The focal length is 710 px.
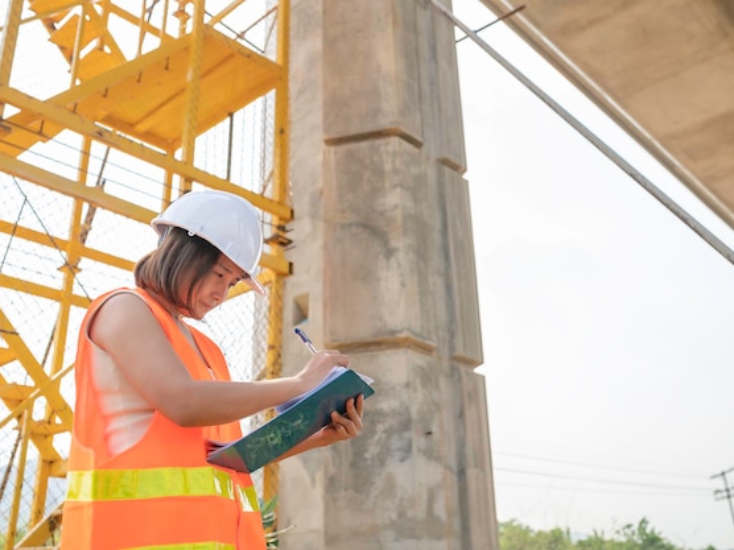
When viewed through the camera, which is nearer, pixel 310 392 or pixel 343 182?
pixel 310 392

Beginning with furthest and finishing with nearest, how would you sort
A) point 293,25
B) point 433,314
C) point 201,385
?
point 293,25
point 433,314
point 201,385

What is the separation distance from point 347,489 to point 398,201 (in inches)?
56.2

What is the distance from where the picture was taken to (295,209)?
4041mm

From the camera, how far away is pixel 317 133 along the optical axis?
3.97 metres

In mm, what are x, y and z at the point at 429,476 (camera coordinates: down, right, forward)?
(929, 288, 3279)

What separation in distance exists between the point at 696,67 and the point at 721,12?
0.29 meters

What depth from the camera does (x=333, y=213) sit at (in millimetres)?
3677

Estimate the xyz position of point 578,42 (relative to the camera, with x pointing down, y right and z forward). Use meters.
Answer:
(-0.84, 0.76, 2.57)

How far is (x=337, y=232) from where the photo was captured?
3636 mm

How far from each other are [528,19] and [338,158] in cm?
147

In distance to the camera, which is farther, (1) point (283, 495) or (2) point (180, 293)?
(1) point (283, 495)

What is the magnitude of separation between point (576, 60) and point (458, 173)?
151 centimetres

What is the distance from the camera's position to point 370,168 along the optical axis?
369 cm

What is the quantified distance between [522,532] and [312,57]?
219 feet

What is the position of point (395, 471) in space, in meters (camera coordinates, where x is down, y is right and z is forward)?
(0.89, 0.13, 3.23)

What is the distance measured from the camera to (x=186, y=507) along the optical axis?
1.14 metres

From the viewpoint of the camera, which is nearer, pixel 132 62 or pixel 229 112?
pixel 132 62

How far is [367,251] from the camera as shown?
3574mm

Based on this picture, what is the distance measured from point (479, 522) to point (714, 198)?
1947 millimetres

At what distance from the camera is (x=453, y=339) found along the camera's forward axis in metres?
3.67

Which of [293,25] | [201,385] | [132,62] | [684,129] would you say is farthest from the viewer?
[132,62]

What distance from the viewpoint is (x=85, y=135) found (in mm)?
4510
